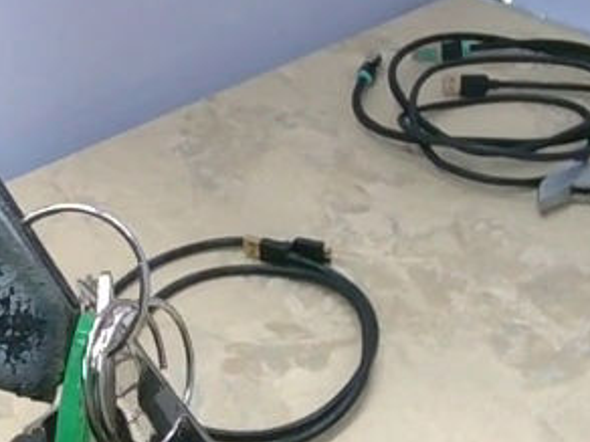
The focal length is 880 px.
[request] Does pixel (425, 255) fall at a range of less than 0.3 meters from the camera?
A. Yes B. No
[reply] B
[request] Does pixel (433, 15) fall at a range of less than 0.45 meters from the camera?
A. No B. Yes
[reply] A
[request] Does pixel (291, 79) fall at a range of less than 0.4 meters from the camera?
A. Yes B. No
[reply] B
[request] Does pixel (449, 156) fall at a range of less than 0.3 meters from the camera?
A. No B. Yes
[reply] A
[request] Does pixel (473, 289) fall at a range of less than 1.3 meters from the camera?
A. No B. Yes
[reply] B
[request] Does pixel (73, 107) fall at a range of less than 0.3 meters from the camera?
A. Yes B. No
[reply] B
